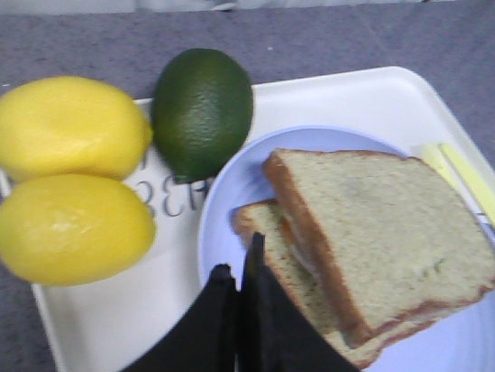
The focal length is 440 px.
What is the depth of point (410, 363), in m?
0.292
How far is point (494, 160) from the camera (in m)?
0.436
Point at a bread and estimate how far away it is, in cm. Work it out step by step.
Pixel: (391, 243)
Endpoints: (351, 151), (425, 317)
Size in pixels = √((425 - 351)² + (317 - 151)²) = 182 px
Real size ≈ 11.1 cm
Distance = focal length · real size / size in pixels = 440 · 11.1 / 182 = 26.8 cm
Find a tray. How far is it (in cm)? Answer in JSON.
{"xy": [100, 324], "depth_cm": 24.1}
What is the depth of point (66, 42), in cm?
32.4
